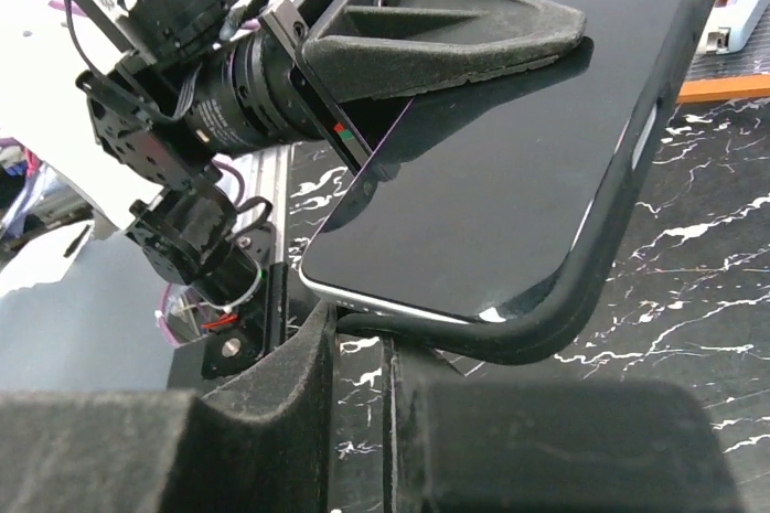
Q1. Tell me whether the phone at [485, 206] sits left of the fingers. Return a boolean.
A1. False

